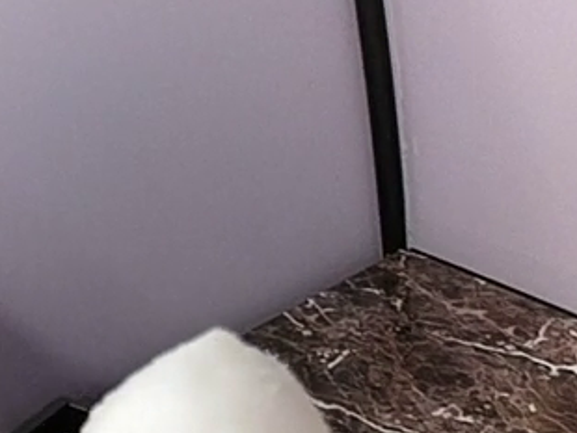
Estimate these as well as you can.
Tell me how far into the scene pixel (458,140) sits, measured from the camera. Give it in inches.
33.3in from the camera.
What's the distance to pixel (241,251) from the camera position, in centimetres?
The camera is 83.6cm from pixel (241,251).
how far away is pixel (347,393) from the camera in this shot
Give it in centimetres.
About 67.3cm.
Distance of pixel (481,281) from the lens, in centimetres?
It's 84.4cm away.
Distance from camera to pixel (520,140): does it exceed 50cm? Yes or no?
yes
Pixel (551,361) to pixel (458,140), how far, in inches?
Approximately 12.8in.
